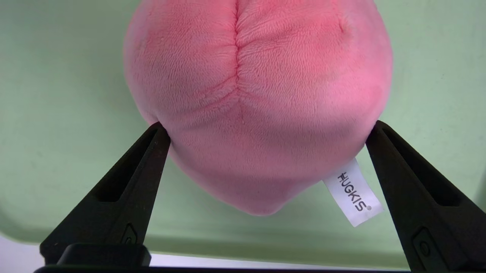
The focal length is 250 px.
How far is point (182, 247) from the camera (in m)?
0.202
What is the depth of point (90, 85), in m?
0.169
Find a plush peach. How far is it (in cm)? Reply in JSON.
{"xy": [258, 102], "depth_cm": 8.3}
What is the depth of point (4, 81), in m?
0.169
